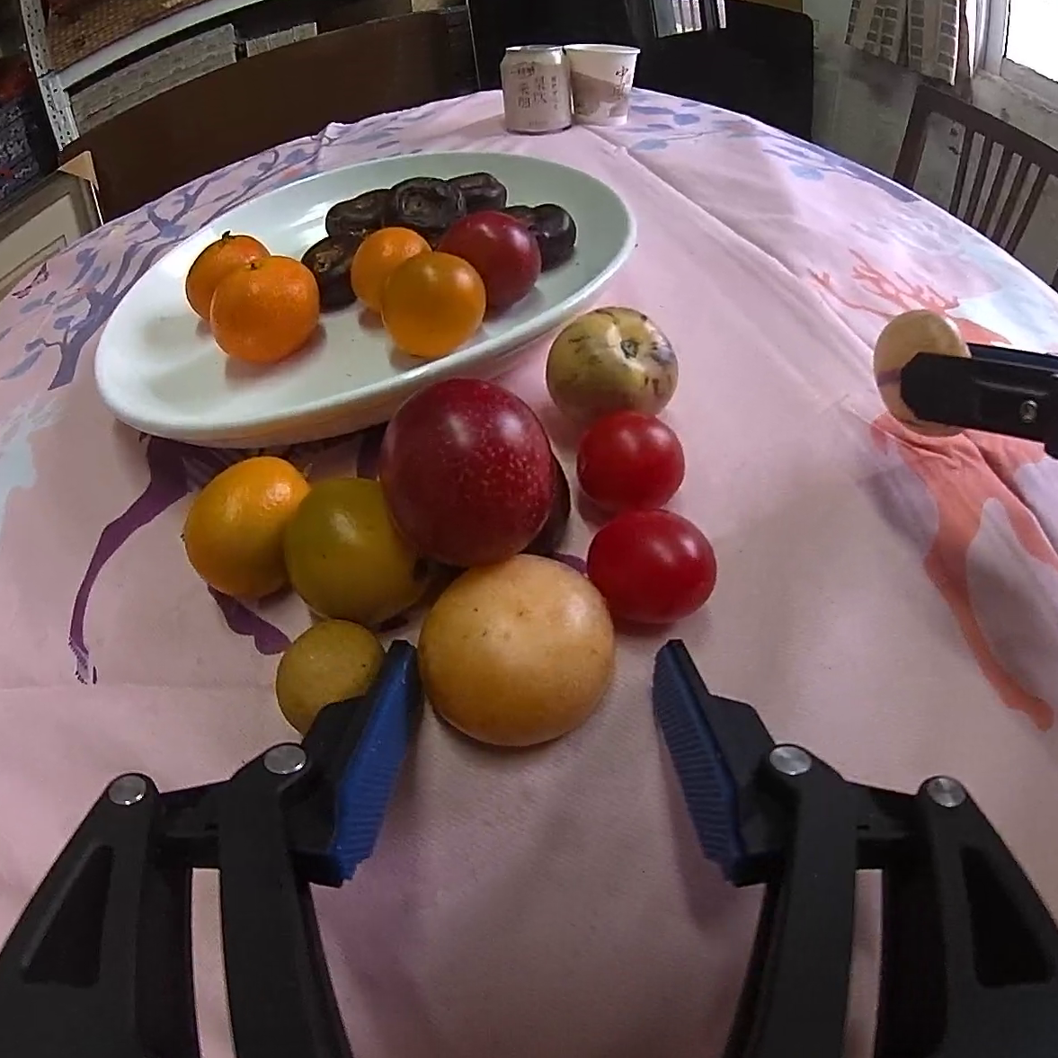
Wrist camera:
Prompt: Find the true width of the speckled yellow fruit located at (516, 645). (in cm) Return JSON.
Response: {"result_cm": 4.1}

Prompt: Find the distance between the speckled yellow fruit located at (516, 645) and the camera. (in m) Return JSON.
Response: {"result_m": 0.105}

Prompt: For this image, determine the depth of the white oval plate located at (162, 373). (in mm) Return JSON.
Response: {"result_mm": 203}

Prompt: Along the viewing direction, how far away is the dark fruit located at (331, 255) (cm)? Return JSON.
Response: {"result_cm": 21.7}

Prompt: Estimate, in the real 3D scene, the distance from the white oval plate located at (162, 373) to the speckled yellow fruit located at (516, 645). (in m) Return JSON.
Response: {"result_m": 0.212}

